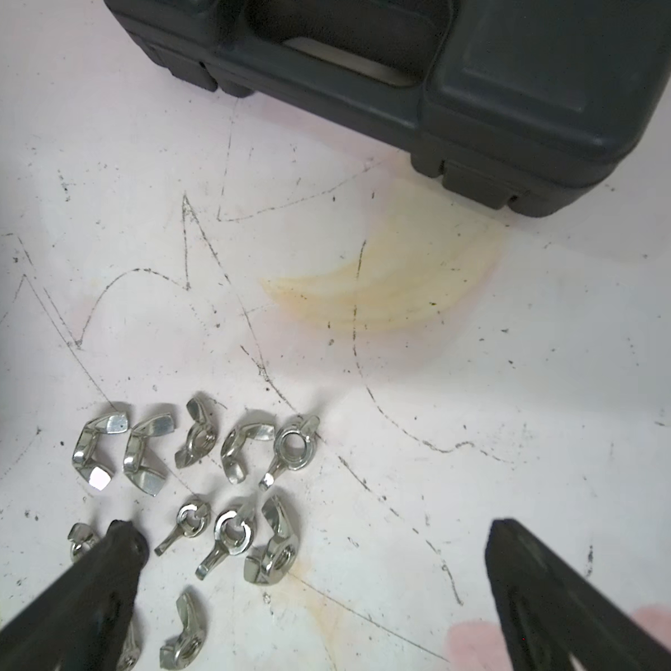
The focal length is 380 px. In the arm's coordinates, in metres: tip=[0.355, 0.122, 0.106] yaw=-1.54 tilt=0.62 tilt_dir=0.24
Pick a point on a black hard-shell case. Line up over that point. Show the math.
Black hard-shell case: at (534, 88)
Going straight down, the gripper lands at: (339, 466)
Gap right in the image ≈ 0.069 m
Gap up in the image ≈ 0.125 m
Image right, in the arm's axes = (cos(yaw), sin(yaw)) = (cos(-1.54), sin(-1.54)) = (0.031, -1.000)
Image up, in the arm's axes = (-sin(yaw), cos(yaw)) = (1.000, 0.031)
Move = gap right * image right + gap up * image up = 0.069 * (0.031, -1.000) + 0.125 * (1.000, 0.031) = (0.127, -0.065) m
New position = tip + move = (0.355, 0.122) + (0.127, -0.065) = (0.482, 0.057) m
Distance to move = sqrt(0.127^2 + (-0.065)^2) = 0.143 m
Already lined up (within 0.02 m)? 0.143 >= 0.02, so no
